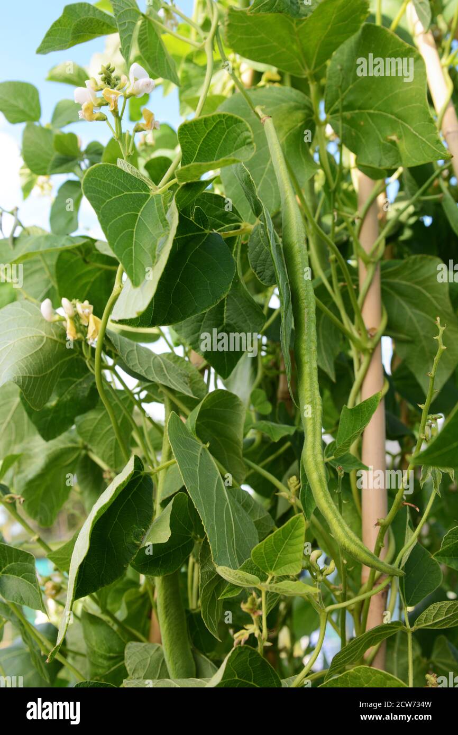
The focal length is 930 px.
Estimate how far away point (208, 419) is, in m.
0.621
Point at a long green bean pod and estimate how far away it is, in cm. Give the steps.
Position in the image: (309, 362)
Edge pixels: (265, 116), (357, 561)
Size in pixels = √((357 - 265)² + (561 - 116)²) = 454 px
Physical size ≈ 23.7 cm
Depth = focal length · physical size / size in pixels = 930 · 23.7 / 454 = 48.5 cm
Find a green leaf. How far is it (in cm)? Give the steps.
Position in the image: (277, 265)
Edge pixels: (242, 163), (292, 399)
Size in pixels = √((292 - 242)² + (399 - 163)²) = 241 px
Physical size ≈ 13.0 cm
Depth = focal length · physical size / size in pixels = 930 · 13.0 / 241 = 50.2 cm
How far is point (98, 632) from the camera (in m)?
0.670
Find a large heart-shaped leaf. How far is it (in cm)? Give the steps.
Position in the image: (111, 534)
Edge pixels: (49, 659), (140, 459)
Size in pixels = √((140 - 49)² + (659 - 459)²) = 220 px
Physical size ≈ 12.8 cm
Depth = focal length · physical size / size in pixels = 930 · 12.8 / 220 = 54.1 cm
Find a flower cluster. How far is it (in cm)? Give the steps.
Position in the image: (114, 94)
Edge pixels: (74, 97), (152, 90)
Size in pixels = √((152 - 74)² + (97 - 90)²) = 78 px
Physical size ≈ 4.7 cm
Depth = focal length · physical size / size in pixels = 930 · 4.7 / 78 = 56.0 cm
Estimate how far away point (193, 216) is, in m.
0.536
